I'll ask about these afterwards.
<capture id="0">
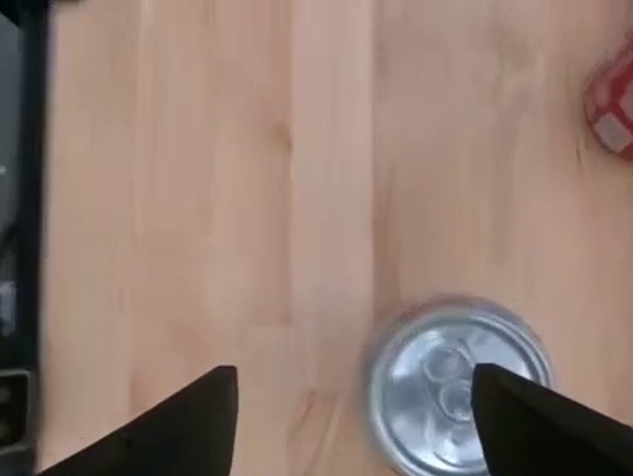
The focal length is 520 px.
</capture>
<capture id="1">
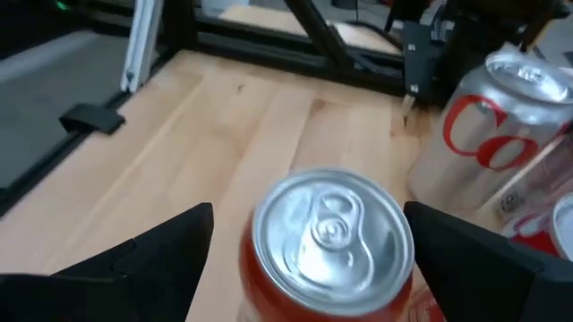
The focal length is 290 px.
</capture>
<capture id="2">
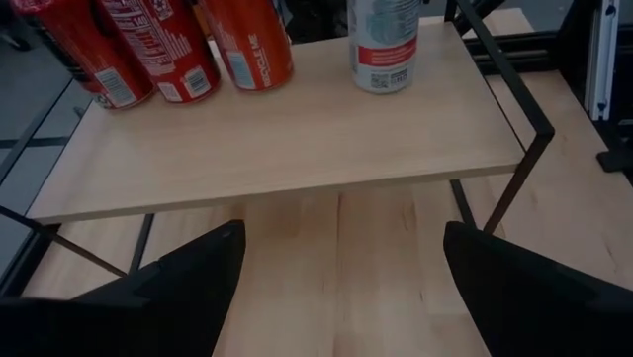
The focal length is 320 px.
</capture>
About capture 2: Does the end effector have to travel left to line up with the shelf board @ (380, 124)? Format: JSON {"value": false}
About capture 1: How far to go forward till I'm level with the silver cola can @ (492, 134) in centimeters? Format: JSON {"value_cm": 8.0}
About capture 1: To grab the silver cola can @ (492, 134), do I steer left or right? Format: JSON {"value": "right"}
